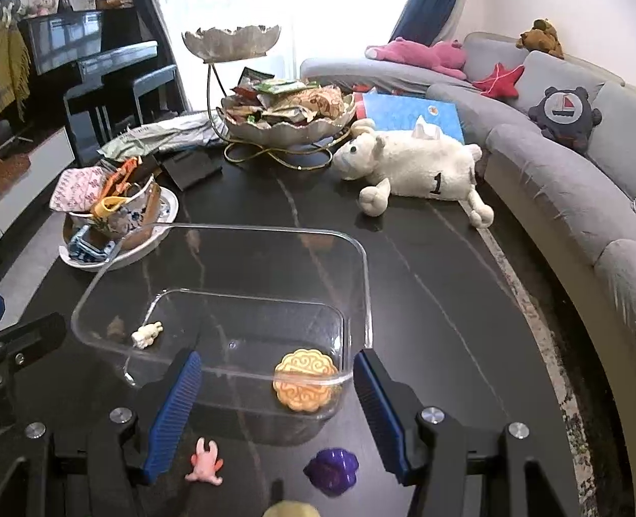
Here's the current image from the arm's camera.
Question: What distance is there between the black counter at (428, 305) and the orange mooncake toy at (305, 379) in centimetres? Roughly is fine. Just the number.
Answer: 22

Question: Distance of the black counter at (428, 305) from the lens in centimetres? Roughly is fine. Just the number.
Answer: 35

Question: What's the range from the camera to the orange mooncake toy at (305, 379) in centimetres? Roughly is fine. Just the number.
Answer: 18

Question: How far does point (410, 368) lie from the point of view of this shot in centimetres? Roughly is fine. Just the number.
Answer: 29

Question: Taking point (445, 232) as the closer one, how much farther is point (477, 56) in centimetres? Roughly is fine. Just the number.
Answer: 130

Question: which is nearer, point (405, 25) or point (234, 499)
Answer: point (234, 499)

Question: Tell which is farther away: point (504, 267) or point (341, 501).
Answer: point (504, 267)

